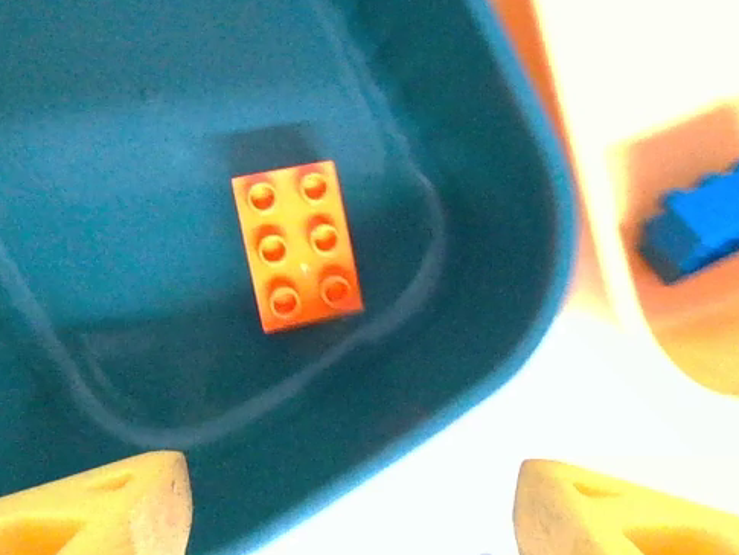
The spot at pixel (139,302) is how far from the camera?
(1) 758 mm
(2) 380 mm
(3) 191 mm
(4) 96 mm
(3)
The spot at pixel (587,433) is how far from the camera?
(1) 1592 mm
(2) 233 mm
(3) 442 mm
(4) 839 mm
(2)
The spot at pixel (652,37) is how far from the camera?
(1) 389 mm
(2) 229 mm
(2)
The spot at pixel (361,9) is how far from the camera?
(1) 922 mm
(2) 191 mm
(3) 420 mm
(2)
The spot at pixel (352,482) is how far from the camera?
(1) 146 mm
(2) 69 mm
(1)
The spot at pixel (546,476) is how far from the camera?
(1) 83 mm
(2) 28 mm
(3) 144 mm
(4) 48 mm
(1)
